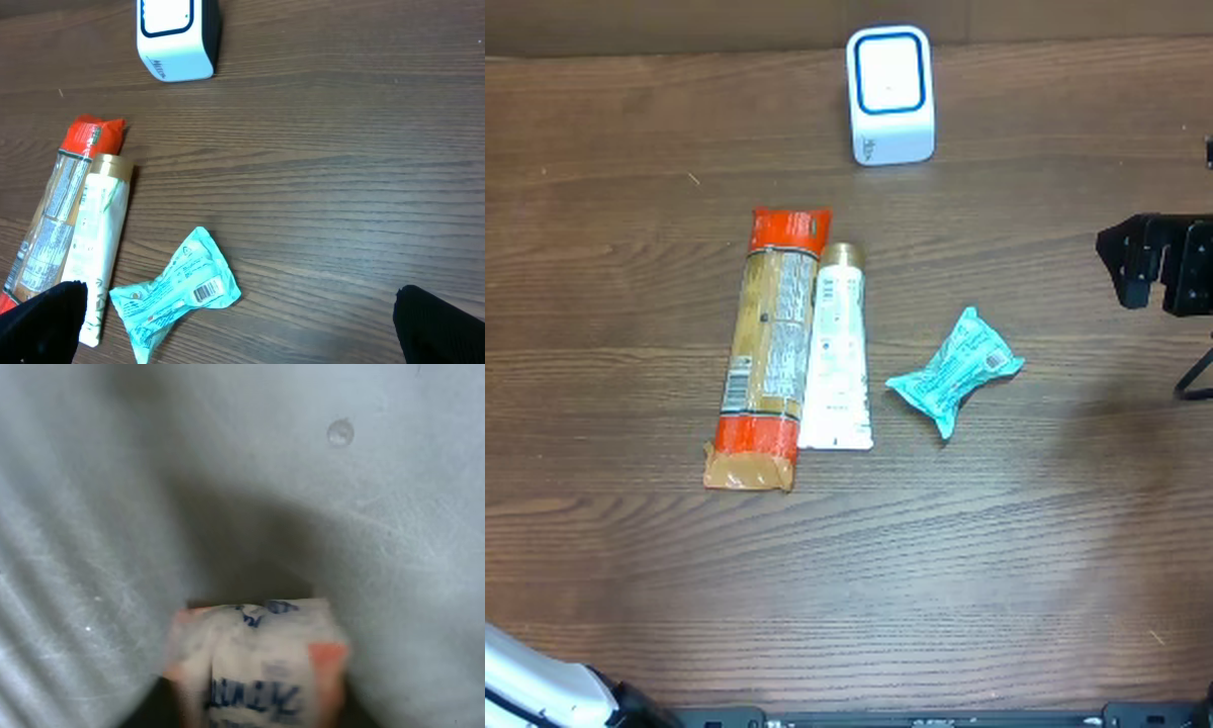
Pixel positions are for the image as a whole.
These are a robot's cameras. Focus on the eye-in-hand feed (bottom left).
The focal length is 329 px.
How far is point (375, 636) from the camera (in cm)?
10.7
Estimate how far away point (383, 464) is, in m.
0.094
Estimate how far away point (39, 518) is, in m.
0.101
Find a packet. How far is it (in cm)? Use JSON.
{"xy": [254, 657], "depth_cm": 8.1}
